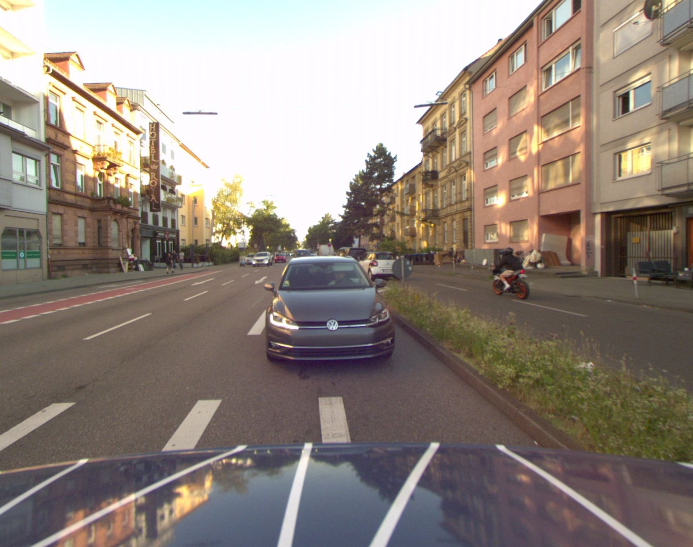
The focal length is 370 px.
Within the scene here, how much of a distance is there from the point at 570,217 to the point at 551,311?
1511 centimetres

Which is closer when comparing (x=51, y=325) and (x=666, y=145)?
(x=51, y=325)

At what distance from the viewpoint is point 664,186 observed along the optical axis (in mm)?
15162

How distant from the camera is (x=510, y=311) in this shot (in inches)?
433

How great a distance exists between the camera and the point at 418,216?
47.7 metres

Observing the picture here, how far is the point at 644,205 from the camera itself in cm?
1690

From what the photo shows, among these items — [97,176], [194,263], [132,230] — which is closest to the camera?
[97,176]

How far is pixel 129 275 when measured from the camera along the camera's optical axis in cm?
2562

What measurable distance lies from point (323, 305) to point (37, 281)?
75.3 ft

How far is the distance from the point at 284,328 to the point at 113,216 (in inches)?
1101

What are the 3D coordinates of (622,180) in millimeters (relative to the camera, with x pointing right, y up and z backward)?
(12156, 4200, -18015)

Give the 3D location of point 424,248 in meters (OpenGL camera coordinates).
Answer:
(7.66, 2.68, -39.17)

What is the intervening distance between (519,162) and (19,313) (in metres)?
27.7

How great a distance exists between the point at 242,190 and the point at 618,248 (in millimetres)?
45319

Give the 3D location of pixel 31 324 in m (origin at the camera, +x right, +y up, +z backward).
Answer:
(-8.17, -1.32, -8.89)

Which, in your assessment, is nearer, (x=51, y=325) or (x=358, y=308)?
(x=358, y=308)

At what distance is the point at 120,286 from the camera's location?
20.0 meters

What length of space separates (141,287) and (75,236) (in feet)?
31.6

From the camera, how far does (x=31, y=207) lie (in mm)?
19200

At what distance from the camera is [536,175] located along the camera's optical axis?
23358mm

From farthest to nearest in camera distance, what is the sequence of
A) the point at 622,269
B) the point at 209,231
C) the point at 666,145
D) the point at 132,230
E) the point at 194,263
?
the point at 209,231, the point at 194,263, the point at 132,230, the point at 622,269, the point at 666,145

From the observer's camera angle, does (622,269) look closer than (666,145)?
No

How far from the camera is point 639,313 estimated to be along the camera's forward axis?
429 inches
